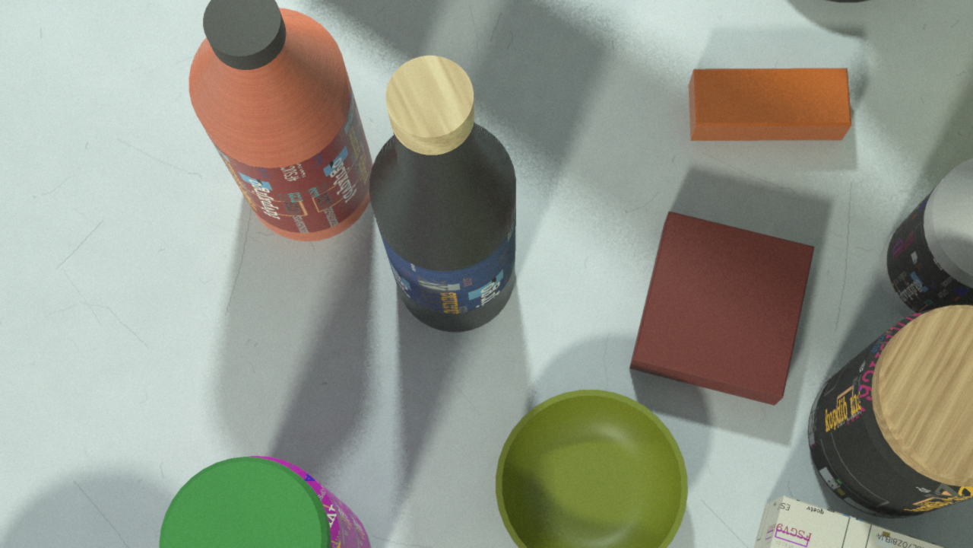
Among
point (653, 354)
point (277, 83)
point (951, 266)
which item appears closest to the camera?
point (277, 83)

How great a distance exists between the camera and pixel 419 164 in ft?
1.593

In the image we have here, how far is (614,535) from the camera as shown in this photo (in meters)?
0.644

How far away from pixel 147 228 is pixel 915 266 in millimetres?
378

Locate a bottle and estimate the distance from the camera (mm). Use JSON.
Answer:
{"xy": [445, 199], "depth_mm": 513}

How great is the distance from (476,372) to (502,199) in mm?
154

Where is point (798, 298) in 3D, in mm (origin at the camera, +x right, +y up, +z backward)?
(151, -12, -654)

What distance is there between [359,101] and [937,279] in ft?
0.990

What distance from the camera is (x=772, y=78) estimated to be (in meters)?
0.684

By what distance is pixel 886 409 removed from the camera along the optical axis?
1.758ft

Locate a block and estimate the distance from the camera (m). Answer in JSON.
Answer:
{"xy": [769, 104], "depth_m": 0.680}

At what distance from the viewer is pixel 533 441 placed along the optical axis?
64.9 centimetres

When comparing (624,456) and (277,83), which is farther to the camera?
(624,456)

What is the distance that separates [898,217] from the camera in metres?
0.688

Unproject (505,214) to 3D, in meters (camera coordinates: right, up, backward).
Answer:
(0.008, 0.024, -0.544)

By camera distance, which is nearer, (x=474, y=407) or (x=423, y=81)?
(x=423, y=81)

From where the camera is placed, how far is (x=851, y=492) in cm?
62.3

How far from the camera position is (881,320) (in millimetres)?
674

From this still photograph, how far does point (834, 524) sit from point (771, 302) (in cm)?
11.2
